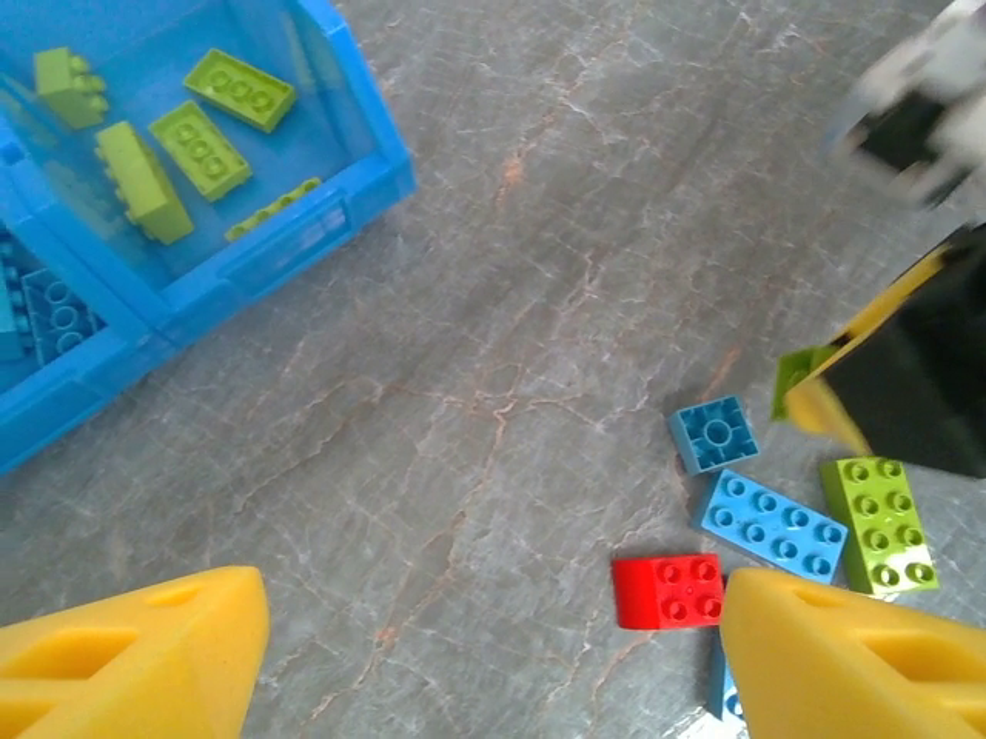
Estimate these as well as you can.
<question>A curtain drawn across the picture starting from the left side would cover which first, the upturned blue square or the lime brick at (880, 524)?</question>
<answer>the upturned blue square</answer>
<question>Tapping the upturned blue square on its left side as the camera sees it: will that move the upturned blue square away from the lime brick at (880, 524)?</question>
<answer>no</answer>
<question>If I push the red brick at (666, 591) from its right side, will it move away from the centre or toward the centre of the photo?</question>
<answer>toward the centre</answer>
<question>Of right or left, which half of the picture contains the red brick at (666, 591)?</question>
<answer>right</answer>
